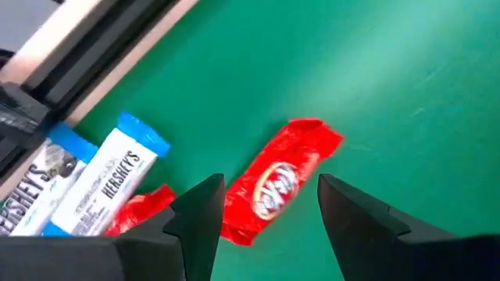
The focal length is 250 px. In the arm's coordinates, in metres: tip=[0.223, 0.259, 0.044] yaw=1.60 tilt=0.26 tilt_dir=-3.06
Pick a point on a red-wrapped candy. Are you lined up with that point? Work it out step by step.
Red-wrapped candy: at (278, 179)
Spot straight below the gripper: (270, 171)
Gap right in the picture ≈ 0.004 m
Gap up in the picture ≈ -0.004 m
Picture right, in the arm's axes = (cos(yaw), sin(yaw)) = (cos(1.60), sin(1.60)) = (-0.029, 1.000)
Picture up, in the arm's axes = (-sin(yaw), cos(yaw)) = (-1.000, -0.029)
Move = gap right * picture right + gap up * picture up = 0.004 * (-0.029, 1.000) + (-0.004) * (-1.000, -0.029) = (0.004, 0.004) m
New position = tip + move = (0.223, 0.259) + (0.004, 0.004) = (0.227, 0.263) m
Length of the move = sqrt(0.004^2 + 0.004^2) = 0.006 m
Lined up (within 0.02 m)? 0.006 < 0.02, so yes
